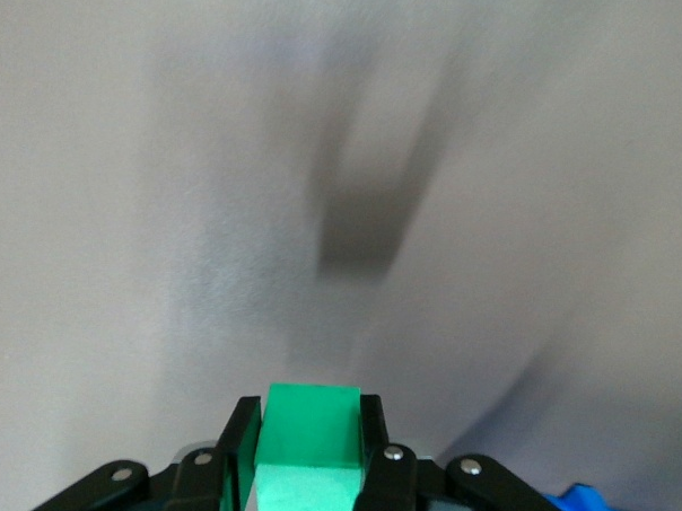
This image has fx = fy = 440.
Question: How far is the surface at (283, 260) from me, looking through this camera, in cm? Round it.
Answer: about 22cm

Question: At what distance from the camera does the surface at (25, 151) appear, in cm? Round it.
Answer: about 19cm

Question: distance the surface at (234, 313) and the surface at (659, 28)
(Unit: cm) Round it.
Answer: about 24cm

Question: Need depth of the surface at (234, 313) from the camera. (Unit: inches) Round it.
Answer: about 9in

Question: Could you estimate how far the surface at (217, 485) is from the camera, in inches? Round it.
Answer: about 4in

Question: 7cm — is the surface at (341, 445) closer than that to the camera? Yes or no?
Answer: no

